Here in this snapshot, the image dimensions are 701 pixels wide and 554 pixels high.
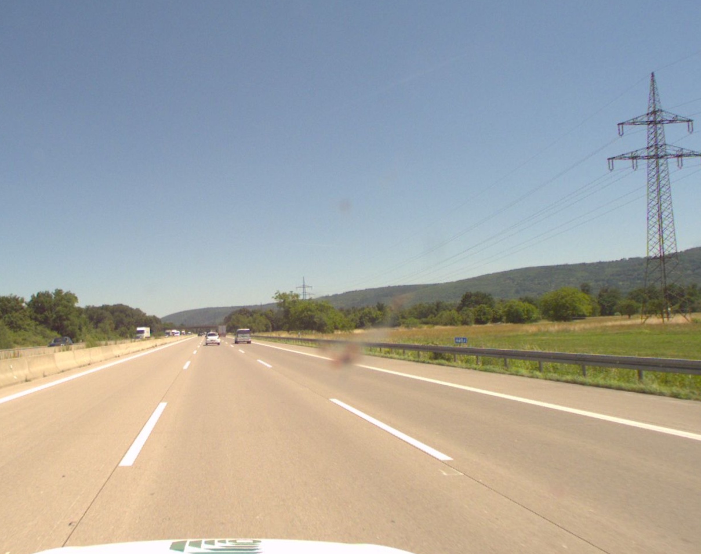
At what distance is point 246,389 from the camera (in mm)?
14440

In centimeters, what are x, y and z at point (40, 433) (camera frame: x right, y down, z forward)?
(-478, 237, 772)

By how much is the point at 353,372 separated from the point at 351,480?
14667 millimetres

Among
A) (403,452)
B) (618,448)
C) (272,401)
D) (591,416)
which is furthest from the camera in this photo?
(272,401)

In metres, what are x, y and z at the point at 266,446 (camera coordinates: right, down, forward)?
(-1.11, 2.19, 7.18)

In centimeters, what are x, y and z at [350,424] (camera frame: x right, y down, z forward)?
(-6, 233, 910)

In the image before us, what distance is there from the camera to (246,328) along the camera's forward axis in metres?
69.9

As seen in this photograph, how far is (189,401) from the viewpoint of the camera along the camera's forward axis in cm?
1195

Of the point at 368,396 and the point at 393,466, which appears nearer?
the point at 393,466

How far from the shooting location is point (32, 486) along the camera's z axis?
4.90 meters

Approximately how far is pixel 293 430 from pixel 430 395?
5.44 metres

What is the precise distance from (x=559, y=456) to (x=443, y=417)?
10.00 feet

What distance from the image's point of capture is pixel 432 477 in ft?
19.3

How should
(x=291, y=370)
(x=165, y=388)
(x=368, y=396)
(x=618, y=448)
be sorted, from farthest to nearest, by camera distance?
(x=291, y=370)
(x=165, y=388)
(x=368, y=396)
(x=618, y=448)

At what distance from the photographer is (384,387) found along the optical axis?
593 inches

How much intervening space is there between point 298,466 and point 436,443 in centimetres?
235

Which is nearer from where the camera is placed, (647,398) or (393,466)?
(393,466)

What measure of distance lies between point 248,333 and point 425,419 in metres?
61.9

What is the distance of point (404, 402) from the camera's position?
39.3 feet

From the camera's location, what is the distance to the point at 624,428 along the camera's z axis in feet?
30.7

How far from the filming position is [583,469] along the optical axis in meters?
6.54

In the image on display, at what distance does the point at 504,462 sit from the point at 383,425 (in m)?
2.62

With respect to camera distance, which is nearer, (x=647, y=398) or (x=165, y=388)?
(x=647, y=398)
